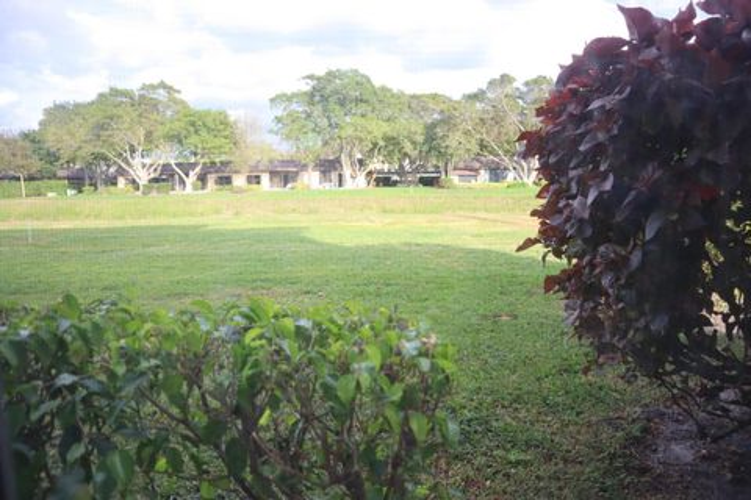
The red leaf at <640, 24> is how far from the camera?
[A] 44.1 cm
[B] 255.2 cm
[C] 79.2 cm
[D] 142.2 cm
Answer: B
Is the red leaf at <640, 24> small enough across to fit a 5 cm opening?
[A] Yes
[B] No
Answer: B
